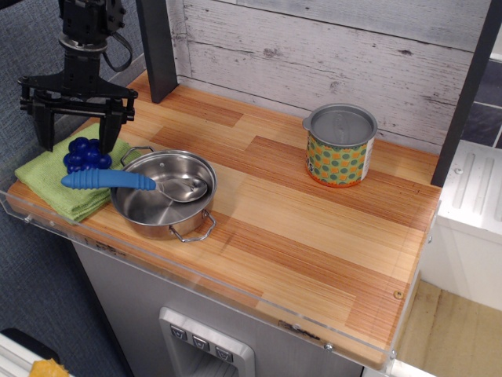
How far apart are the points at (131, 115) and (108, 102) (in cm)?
2.5
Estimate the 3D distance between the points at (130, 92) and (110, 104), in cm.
2.5
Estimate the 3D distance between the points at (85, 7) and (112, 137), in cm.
12.4
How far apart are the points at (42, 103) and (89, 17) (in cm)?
9.0
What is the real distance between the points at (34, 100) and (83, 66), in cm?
5.5
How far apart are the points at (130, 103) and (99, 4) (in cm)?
9.6
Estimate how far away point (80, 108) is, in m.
0.442
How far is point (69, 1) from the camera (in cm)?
38.1
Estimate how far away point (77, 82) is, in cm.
42.0
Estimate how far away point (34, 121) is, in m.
0.429
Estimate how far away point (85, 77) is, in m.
0.419
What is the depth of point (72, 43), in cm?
39.6
